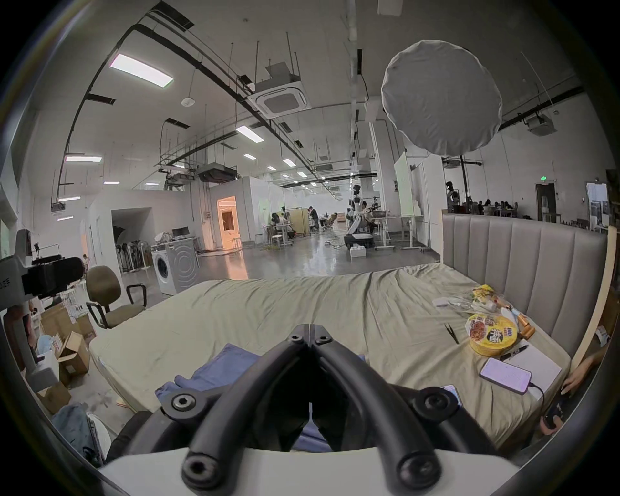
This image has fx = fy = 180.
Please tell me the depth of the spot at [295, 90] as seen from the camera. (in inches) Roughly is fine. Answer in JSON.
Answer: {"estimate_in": 99}
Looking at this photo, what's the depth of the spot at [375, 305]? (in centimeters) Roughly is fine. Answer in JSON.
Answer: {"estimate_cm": 76}
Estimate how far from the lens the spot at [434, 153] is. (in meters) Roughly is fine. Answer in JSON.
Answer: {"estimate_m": 1.03}
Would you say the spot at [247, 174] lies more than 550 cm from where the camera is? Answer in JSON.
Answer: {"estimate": true}
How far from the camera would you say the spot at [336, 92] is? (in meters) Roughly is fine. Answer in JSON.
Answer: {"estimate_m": 4.76}
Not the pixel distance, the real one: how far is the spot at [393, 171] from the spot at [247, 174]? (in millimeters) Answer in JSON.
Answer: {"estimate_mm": 6379}
